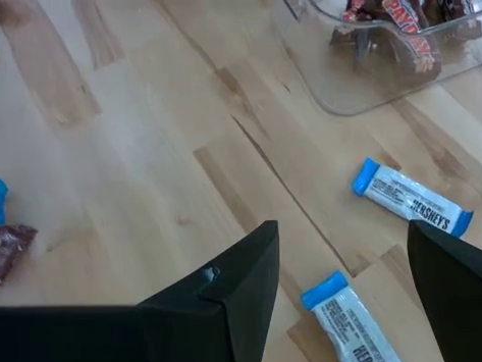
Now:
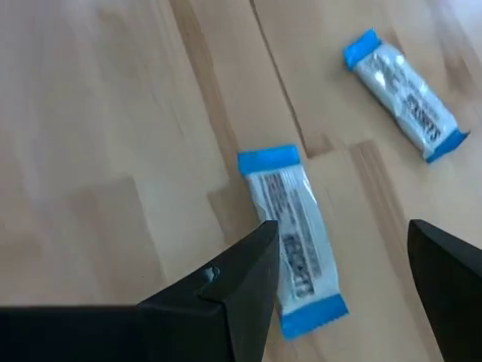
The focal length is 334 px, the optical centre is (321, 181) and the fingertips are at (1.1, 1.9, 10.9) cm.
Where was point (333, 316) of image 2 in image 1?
out of view
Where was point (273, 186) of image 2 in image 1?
[333, 311]
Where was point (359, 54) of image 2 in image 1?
[364, 181]
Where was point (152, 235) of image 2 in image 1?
out of view
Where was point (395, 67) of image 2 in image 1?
[395, 183]
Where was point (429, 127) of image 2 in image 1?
[439, 220]
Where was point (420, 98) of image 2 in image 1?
[422, 199]
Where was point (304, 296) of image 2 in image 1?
out of view
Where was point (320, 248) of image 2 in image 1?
[384, 352]
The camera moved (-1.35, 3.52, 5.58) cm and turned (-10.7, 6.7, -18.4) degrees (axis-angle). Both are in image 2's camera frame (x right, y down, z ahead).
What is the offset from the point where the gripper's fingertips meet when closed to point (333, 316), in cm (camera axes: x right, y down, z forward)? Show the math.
Same point in image 1: out of view, so can't triangulate
Depth by eye ~ 16.6 cm
Right of the camera = (x - centre x) * depth / focal length = (333 - 321) * 16.6 / 334 = 0.6 cm
Down from the camera = (y - centre y) * depth / focal length = (316 - 181) * 16.6 / 334 = 6.7 cm
Offset = (right, down, depth) - fingertips = (0.6, 6.7, 16.6) - (1.1, 1.9, 10.9) = (-0.5, 4.8, 5.7) cm
Would the fingertips close on that exact spot? no
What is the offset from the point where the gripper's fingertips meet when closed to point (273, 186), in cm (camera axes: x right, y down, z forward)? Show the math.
Same point in image 1: (333, 311)
Lens distortion: small
Corrected for the turn = (333, 311) rotated by (10.7, -6.7, 18.4) degrees = (265, 236)
Parallax in y = 236 - 186 = 50 px
Pixels from centre = 236 - 181 = 55 px
Depth = (focal length * move down - pixels from centre * move ahead) / parallax = (334 * 3.52 - 55 * 5.58) / 50 = (1175.68 - 306.9) / 50 = 868.78 / 50 = 17.4 cm
Right of the camera = (x - centre x) * depth / focal length = (273 - 321) * 17.4 / 334 = -2.5 cm
Down from the camera = (y - centre y) * depth / focal length = (186 - 181) * 17.4 / 334 = 0.3 cm
Offset = (right, down, depth) - fingertips = (-2.5, 0.3, 17.4) - (1.1, 1.9, 10.9) = (-3.6, -1.6, 6.5) cm
Would the fingertips close on that exact spot? no
